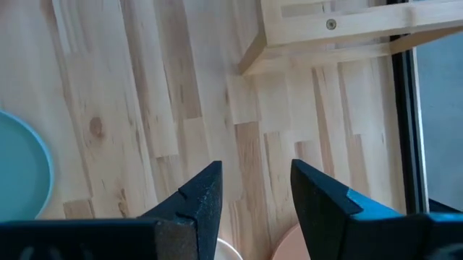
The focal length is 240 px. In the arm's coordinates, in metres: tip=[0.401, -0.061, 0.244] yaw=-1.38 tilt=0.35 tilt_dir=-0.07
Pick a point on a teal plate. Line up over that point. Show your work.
Teal plate: at (26, 163)
Spot straight below the gripper: (227, 138)
Error right in the picture ~ -0.284 m
Error up in the picture ~ -0.036 m
Picture right, in the arm's axes = (cos(yaw), sin(yaw)) = (cos(-1.38), sin(-1.38)) = (0.190, -0.982)
Picture up, in the arm's axes = (-sin(yaw), cos(yaw)) = (0.982, 0.190)
Move = error right * picture right + error up * picture up = -0.284 * (0.190, -0.982) + (-0.036) * (0.982, 0.190) = (-0.089, 0.272) m
New position = tip + move = (0.401, -0.061) + (-0.089, 0.272) = (0.312, 0.211) m
Length of the move = sqrt((-0.089)**2 + 0.272**2) = 0.286 m
Lined up before the move (within 0.02 m)? 0.286 >= 0.02, so no
